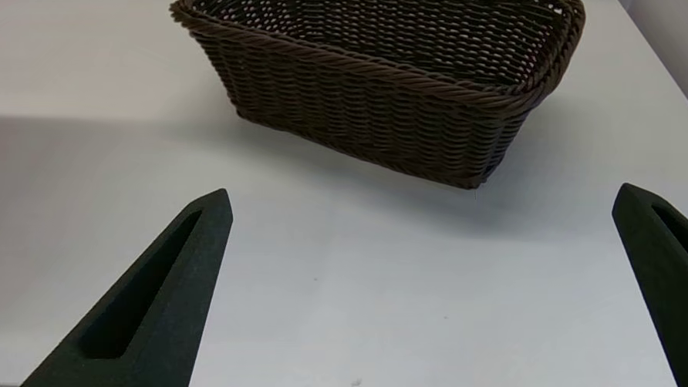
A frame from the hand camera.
Q1. Which one is less deep in the scene, the surface at (27, 368) or the surface at (160, 42)?
A1. the surface at (27, 368)

Q2. Camera-to-surface at (344, 373) range?
A2. 272 millimeters

Q3. Which of the surface at (214, 25) or the surface at (678, 344) is the shorter distance from the camera?
A3. the surface at (678, 344)

Q4. The surface at (565, 5) or the surface at (163, 352), farther from camera?
A4. the surface at (565, 5)

Q5. Checking: how far is the surface at (27, 368) from the surface at (565, 5)?
A5. 457 millimeters

